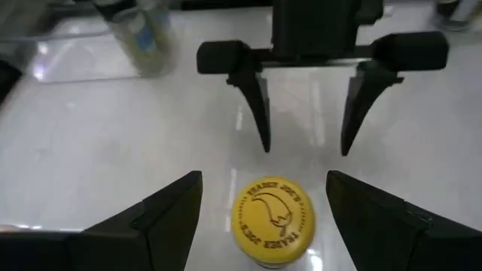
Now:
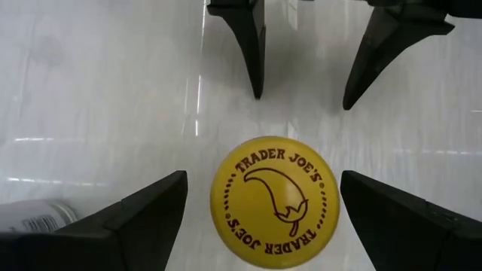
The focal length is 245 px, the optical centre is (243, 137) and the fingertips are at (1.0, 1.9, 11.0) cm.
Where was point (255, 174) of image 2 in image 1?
[259, 196]
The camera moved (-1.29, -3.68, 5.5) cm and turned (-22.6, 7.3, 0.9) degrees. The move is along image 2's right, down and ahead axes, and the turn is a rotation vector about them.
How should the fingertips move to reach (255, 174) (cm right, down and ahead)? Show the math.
In image 1: (259, 196)
Lens distortion: small
Corrected for the turn = (259, 196) rotated by (22.6, -7.3, -0.9) degrees = (227, 98)
Shift in y = 98 - 174 = -76 px
Pixels from centre = 98 - 137 = -39 px
Depth = (focal length * move down - pixels from centre * move ahead) / shift = (245 * (-3.68) - (-39) * 5.5) / (-76) = (-901.6 - (-214.5)) / (-76) = -687.1 / (-76) = 9.0 cm
Right of the camera = (x - centre x) * depth / focal length = (255 - 243) * 9.0 / 245 = 0.4 cm
Down from the camera = (y - centre y) * depth / focal length = (174 - 137) * 9.0 / 245 = 1.4 cm
From the fingertips = (right, down, depth) - fingertips = (0.4, 1.4, 9.0) - (1.0, 1.9, 11.0) = (-0.6, -0.5, -2.0) cm
Would the fingertips close on that exact spot? maybe
